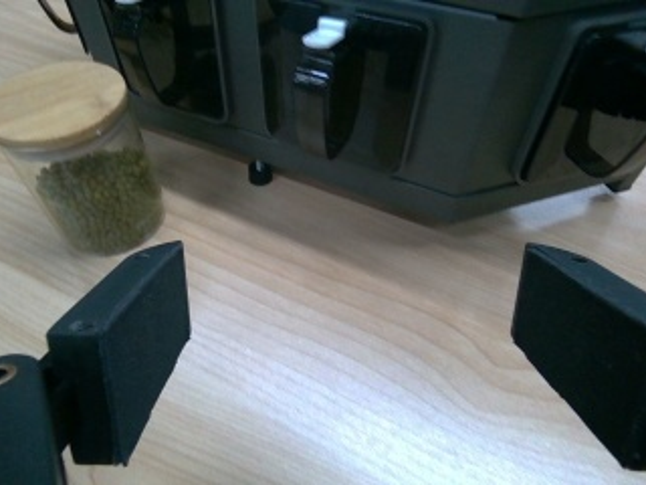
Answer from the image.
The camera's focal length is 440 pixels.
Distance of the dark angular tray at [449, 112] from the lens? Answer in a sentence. The distance from the camera to the dark angular tray at [449, 112] is 20.1cm.
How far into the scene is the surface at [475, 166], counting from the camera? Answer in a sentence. From where the picture was taken, the surface at [475, 166] is about 21.9cm away.
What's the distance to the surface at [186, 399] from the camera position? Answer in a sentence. From the lens, the surface at [186, 399] is about 20.4cm away.
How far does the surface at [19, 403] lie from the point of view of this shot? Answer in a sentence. The surface at [19, 403] is at a depth of 5.4cm.
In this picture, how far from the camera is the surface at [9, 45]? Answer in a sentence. The surface at [9, 45] has a depth from the camera of 41.2cm.
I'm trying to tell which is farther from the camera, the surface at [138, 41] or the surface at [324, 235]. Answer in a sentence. Given the surface at [138, 41] and the surface at [324, 235], the farther one from the lens is the surface at [324, 235].
